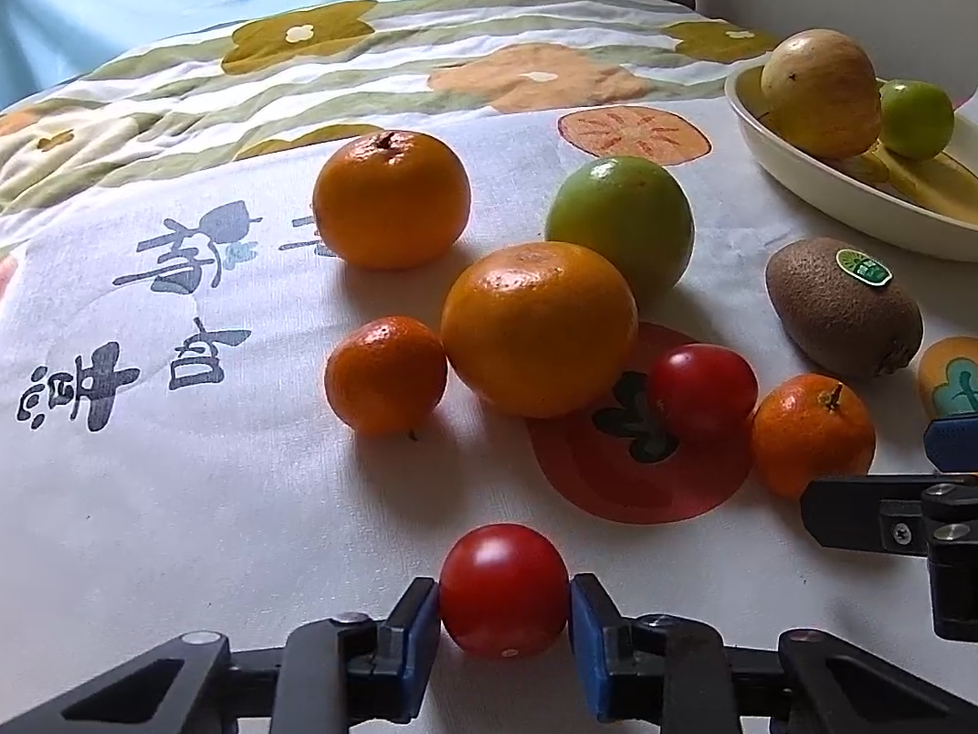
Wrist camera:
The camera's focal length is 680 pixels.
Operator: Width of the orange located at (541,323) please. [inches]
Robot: Around 2.2 in.
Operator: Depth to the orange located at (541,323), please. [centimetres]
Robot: Around 18.4 cm.
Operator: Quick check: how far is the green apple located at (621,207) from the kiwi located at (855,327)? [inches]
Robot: Around 3.4 in.
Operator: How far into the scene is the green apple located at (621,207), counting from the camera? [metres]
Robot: Around 0.215 m.
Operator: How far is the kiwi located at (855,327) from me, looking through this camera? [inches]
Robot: Around 8.0 in.
